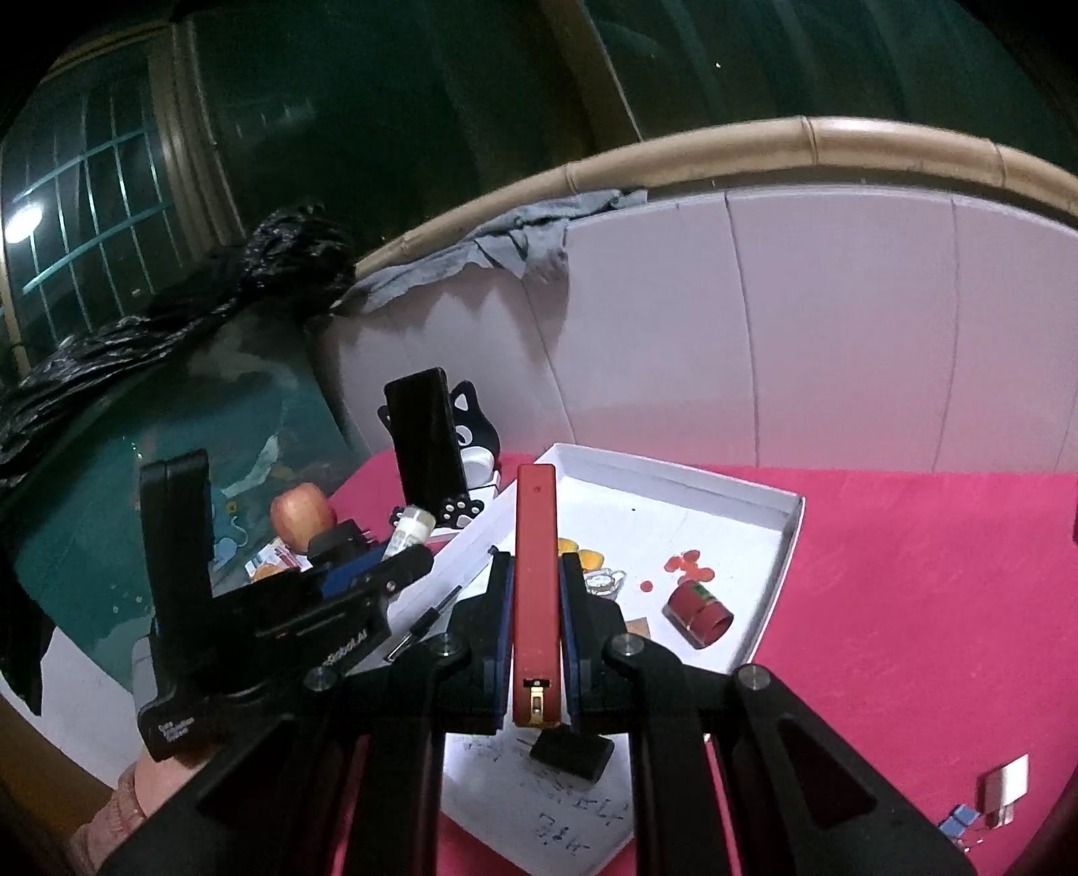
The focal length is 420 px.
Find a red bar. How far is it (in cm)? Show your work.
Location: (537, 616)
Endpoints: (513, 595), (559, 595)
Size in pixels = 559 - 513 = 46 px
Actual size ≈ 1.1 cm
Distance from the camera = focal length * actual size / size in pixels = 420 * 1.1 / 46 = 10.0 cm
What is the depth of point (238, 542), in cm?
43.6
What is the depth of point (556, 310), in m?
0.37
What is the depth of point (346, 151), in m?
0.47
